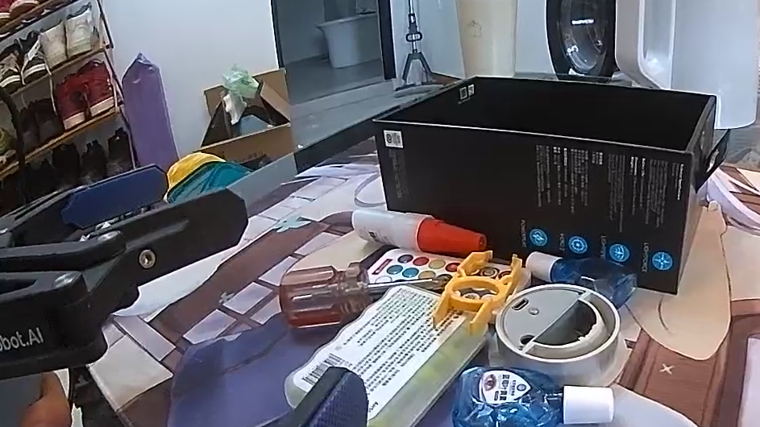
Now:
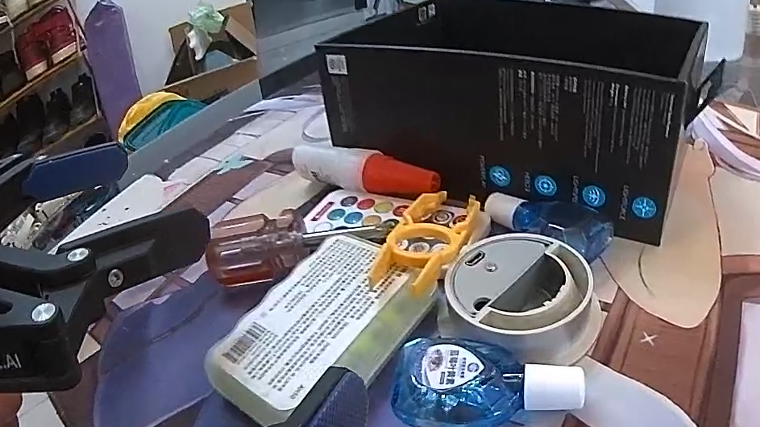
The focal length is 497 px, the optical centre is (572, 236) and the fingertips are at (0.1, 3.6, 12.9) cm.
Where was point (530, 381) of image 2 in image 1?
[568, 400]
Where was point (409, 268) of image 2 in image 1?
[464, 312]
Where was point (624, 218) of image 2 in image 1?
[645, 270]
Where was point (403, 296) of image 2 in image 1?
[460, 334]
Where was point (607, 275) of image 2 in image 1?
[631, 319]
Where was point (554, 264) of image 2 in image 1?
[586, 308]
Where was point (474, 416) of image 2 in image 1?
[521, 426]
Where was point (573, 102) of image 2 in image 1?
[600, 173]
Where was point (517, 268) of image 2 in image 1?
[555, 311]
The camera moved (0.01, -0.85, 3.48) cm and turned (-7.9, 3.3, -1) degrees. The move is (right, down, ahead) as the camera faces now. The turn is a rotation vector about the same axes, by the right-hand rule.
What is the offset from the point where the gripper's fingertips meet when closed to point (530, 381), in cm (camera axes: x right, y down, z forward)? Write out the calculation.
Match in image 1: (568, 400)
Lens distortion: small
Without the rotation = (568, 400) rotated by (7.9, -3.3, 1) degrees = (538, 327)
Shift in y = 327 - 381 = -54 px
Pixels from centre = 327 - 236 = 91 px
Depth = (focal length · move down - pixels from centre · move ahead) / shift = (497 · (-0.85) - 91 · 3.48) / (-54) = (-422.45 - 316.68) / (-54) = -739.13 / (-54) = 13.7 cm
Right of the camera = (x - centre x) · depth / focal length = (530 - 572) · 13.7 / 497 = -1.2 cm
Down from the camera = (y - centre y) · depth / focal length = (381 - 236) · 13.7 / 497 = 4.0 cm
Offset = (right, down, depth) - fingertips = (-1.2, 4.0, 13.7) - (0.1, 3.6, 12.9) = (-1.3, 0.4, 0.8) cm
Would closing now pinch that exact spot? maybe
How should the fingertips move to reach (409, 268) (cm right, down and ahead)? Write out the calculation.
Match in image 1: (464, 312)
Lens distortion: small
Without the rotation = (464, 312) rotated by (7.9, -3.3, 1) degrees = (434, 241)
Shift in y = 241 - 268 = -27 px
Pixels from centre = 241 - 236 = 5 px
Depth = (focal length · move down - pixels from centre · move ahead) / shift = (497 · (-0.85) - 5 · 3.48) / (-27) = (-422.45 - 17.4) / (-27) = -439.85 / (-27) = 16.3 cm
Right of the camera ≈ -5.6 cm
Down from the camera ≈ 1.1 cm
Offset = (right, down, depth) - fingertips = (-5.6, 1.1, 16.3) - (0.1, 3.6, 12.9) = (-5.7, -2.5, 3.4) cm
Would closing now pinch that exact spot? no
